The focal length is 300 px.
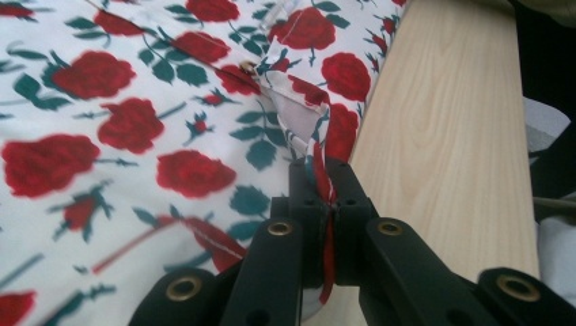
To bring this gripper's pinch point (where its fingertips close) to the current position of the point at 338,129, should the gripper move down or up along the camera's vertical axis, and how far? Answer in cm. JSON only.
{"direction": "up", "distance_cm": 2.5}

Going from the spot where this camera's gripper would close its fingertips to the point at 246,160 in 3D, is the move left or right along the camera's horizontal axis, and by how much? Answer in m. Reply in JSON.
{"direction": "left", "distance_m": 0.029}

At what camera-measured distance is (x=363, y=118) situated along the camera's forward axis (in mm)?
174

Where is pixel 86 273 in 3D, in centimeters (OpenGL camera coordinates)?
(-6.9, -3.8, -10.0)

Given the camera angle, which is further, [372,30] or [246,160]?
[372,30]

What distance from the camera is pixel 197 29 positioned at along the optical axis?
0.600 feet

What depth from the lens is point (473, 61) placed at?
24.5cm

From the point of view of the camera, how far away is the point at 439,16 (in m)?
0.276

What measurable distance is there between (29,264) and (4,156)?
47 millimetres

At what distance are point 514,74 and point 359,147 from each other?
0.630 feet

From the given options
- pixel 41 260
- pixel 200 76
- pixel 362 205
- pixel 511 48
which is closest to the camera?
pixel 362 205

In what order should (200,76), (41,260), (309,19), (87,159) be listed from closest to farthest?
(41,260)
(87,159)
(200,76)
(309,19)

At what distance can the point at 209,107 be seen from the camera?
0.153 metres

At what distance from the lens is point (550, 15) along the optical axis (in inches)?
11.69

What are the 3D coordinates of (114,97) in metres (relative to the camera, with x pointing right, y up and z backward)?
(-0.085, 0.032, -0.143)

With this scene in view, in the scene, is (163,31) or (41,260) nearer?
(41,260)

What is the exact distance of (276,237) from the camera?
69 mm

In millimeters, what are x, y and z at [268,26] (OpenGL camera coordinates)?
(-14, 94, -202)

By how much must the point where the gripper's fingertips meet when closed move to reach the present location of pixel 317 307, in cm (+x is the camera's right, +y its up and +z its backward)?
(0.0, -4.0, 1.7)

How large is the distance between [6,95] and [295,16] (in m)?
0.167

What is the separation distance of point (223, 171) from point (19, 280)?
0.077 m

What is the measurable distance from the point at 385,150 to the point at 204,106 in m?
0.100

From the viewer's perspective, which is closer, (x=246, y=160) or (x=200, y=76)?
(x=246, y=160)

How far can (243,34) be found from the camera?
0.630 feet

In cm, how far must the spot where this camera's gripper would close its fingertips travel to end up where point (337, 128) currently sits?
5.3

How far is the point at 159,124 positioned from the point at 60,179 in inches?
1.80

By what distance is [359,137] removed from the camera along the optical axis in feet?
0.540
